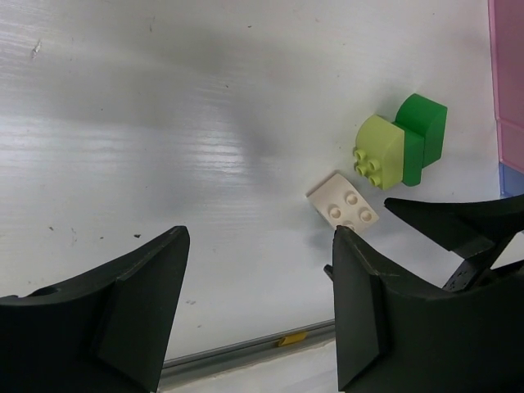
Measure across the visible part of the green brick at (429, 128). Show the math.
Actual size ≈ 4.8 cm
Endpoints: (409, 96), (442, 148)
Size in the image = √((442 - 409)² + (148 - 96)²) = 62 px
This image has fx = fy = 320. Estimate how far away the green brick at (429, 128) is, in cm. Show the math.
Depth = focal length · actual size / size in the image = 320 · 4.8 / 62 = 24.8 cm
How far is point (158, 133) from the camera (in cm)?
18.2
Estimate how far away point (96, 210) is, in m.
0.193
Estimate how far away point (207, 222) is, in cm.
23.5
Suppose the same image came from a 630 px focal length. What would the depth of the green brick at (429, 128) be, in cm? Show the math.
Depth = focal length · actual size / size in the image = 630 · 4.8 / 62 = 48.8 cm
